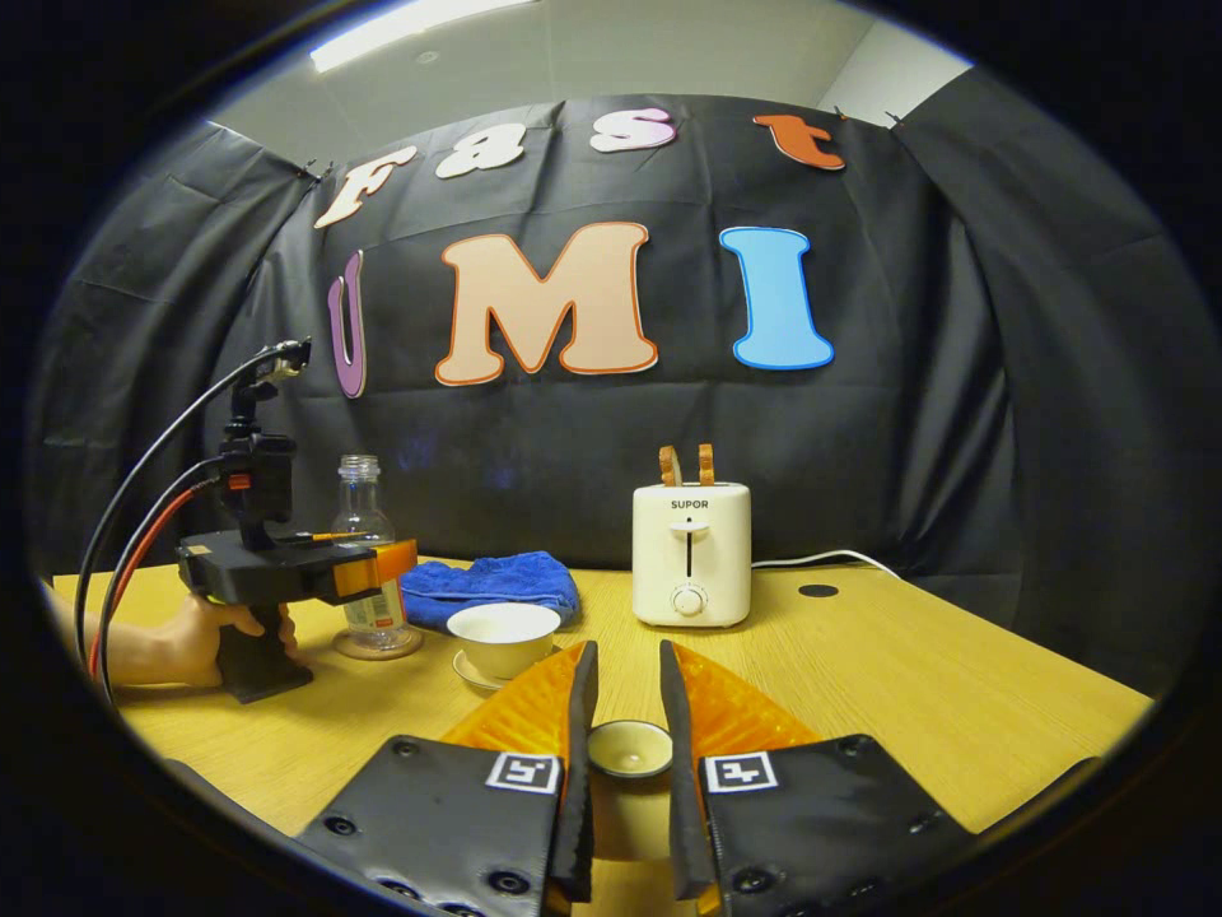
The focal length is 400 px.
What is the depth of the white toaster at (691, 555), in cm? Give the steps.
Actual size ≈ 12.7 cm
Endpoints: (632, 555), (750, 555)
Size in pixels = 750 − 632 = 118 px
Distance = focal length × actual size / size in pixels = 400 × 12.7 / 118 = 43.1 cm
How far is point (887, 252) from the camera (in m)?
0.56
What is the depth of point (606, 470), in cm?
65.7
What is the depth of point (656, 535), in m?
0.42
